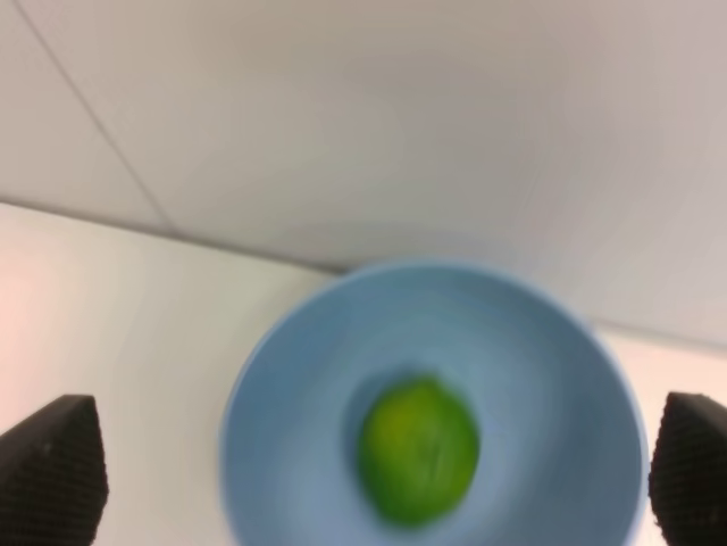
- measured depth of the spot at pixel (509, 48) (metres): 0.215
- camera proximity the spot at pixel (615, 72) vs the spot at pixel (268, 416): spot at pixel (615, 72)
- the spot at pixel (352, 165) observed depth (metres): 0.311
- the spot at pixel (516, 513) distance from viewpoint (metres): 0.357
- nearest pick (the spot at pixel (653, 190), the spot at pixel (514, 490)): spot at pixel (653, 190)
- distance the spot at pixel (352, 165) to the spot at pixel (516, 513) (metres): 0.198
